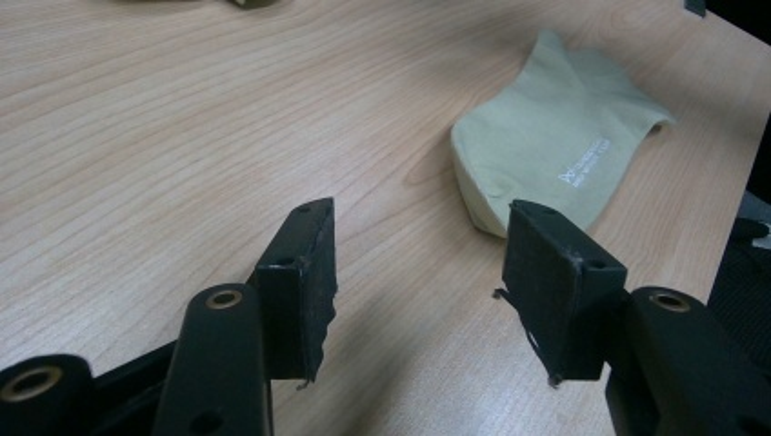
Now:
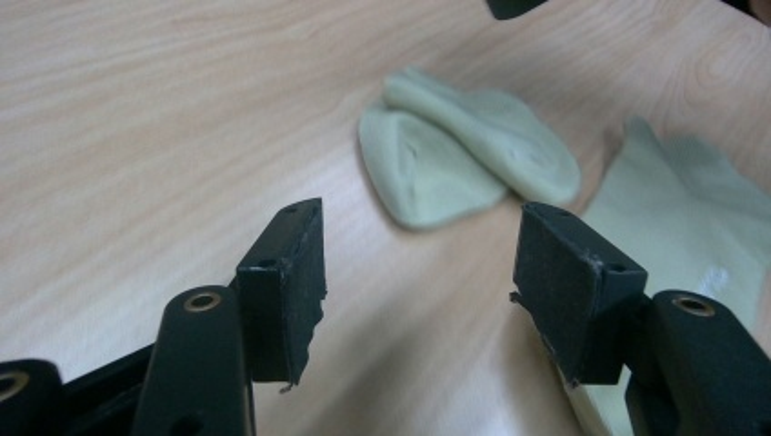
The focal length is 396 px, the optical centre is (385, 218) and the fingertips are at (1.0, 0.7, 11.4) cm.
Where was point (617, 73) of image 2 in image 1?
[543, 9]
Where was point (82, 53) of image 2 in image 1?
out of view
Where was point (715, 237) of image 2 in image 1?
[603, 117]
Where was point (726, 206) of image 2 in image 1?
[616, 99]
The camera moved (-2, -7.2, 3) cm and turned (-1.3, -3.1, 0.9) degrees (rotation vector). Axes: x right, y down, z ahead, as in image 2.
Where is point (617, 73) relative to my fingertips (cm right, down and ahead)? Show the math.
Match in image 1: (543, 9)
Lens distortion: small
Without the rotation = (543, 9) rotated by (1.3, 3.1, -0.9) degrees = (567, -10)
Shift in y = -10 - 73 = -83 px
Pixels from centre = -10 - 218 = -228 px
Depth = (focal length * move down - pixels from centre * move ahead) / shift = (396 * (-7.2) - (-228) * 3) / (-83) = (-2851.2 - (-684)) / (-83) = -2167.2 / (-83) = 26.1 cm
Right of the camera ~ 15.4 cm
Down from the camera ~ -9.7 cm
From the fingertips = (right, down, depth) - fingertips = (15.4, -9.7, 26.1) - (1.0, 0.7, 11.4) = (14.4, -10.4, 14.7) cm
Between the fingers? no
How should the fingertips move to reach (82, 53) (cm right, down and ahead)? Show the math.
Match in image 1: out of view, so can't triangulate
Depth ~ 18.6 cm
Right of the camera ~ -14.4 cm
Down from the camera ~ -7.8 cm
From the fingertips = (right, down, depth) - fingertips = (-14.4, -7.8, 18.6) - (1.0, 0.7, 11.4) = (-15.4, -8.5, 7.2) cm
Between the fingers? no
